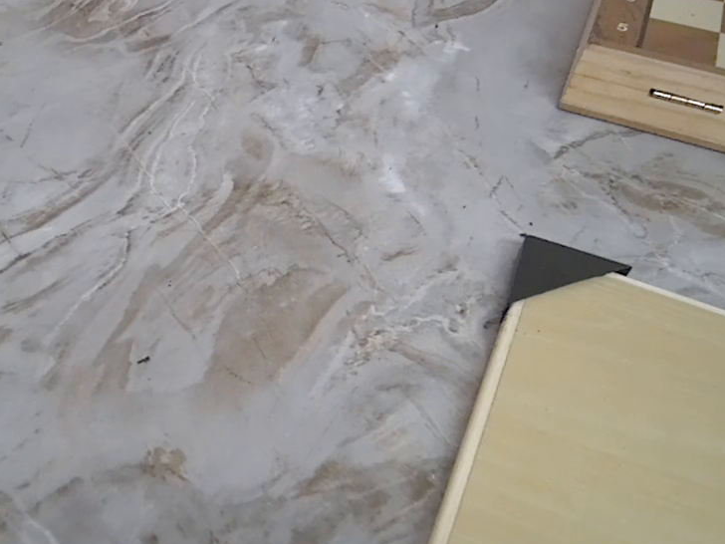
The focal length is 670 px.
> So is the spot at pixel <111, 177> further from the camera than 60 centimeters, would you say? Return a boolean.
false
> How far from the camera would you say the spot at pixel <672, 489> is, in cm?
20.9 centimeters
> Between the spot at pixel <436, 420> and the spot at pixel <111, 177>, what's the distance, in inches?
6.0 inches
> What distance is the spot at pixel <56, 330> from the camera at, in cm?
20.5 centimeters
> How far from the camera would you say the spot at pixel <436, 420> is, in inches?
8.2 inches
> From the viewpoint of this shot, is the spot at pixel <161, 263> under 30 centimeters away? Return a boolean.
true
